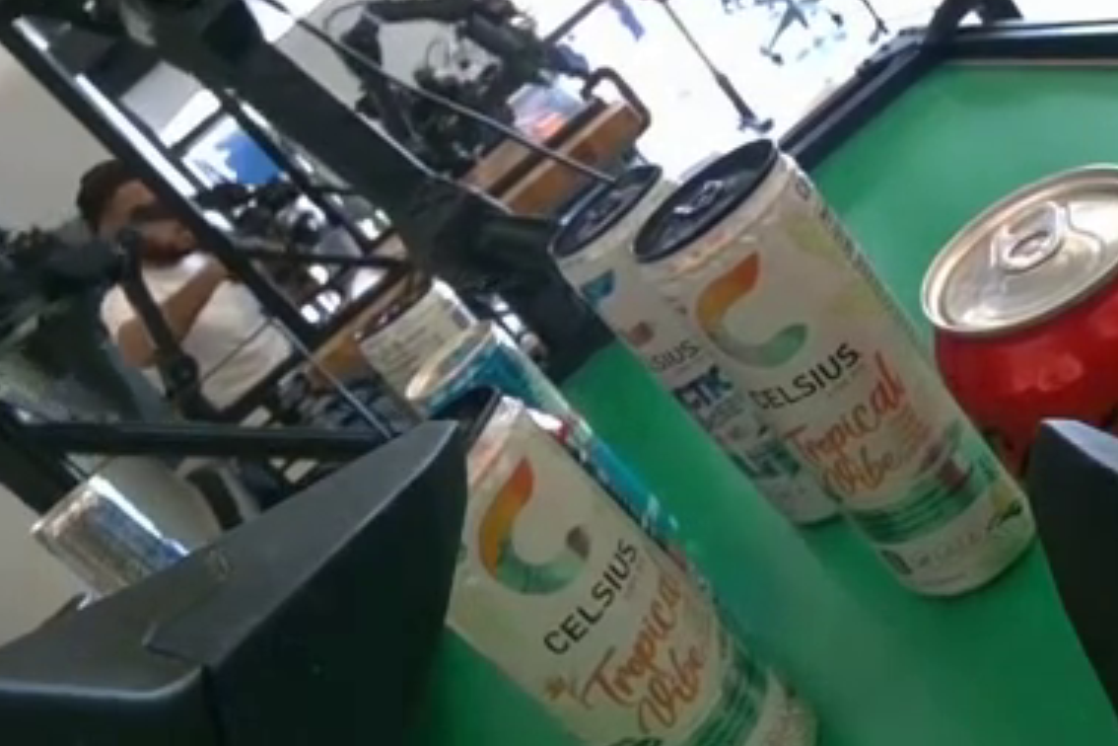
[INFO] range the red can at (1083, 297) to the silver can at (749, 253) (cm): 10.5
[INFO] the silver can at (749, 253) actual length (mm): 165
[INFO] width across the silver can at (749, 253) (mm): 53
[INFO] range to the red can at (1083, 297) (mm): 197
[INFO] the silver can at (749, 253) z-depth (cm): 27.9
